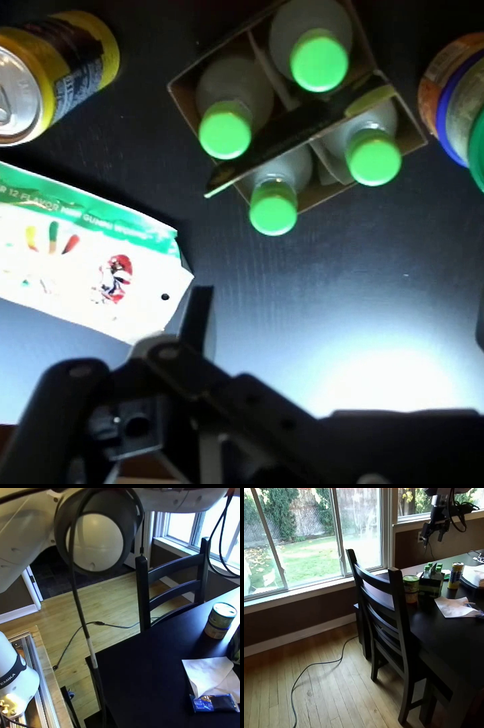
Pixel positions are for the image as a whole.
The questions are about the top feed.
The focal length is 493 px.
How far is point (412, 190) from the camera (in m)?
0.432
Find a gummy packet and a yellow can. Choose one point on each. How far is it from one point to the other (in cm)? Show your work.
Gummy packet: pixel (59, 248), depth ≈ 44.9 cm
Yellow can: pixel (26, 77), depth ≈ 25.4 cm
Difference in the image plane ≈ 10.8 cm
Depth difference = 44.9 - 25.4 = 19.5 cm
Straight-line distance = √(difference in the image plane² + depth difference²) = √(10.8² + 19.5²) = 22.3 cm
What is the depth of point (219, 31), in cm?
37.2
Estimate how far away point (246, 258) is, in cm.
47.3
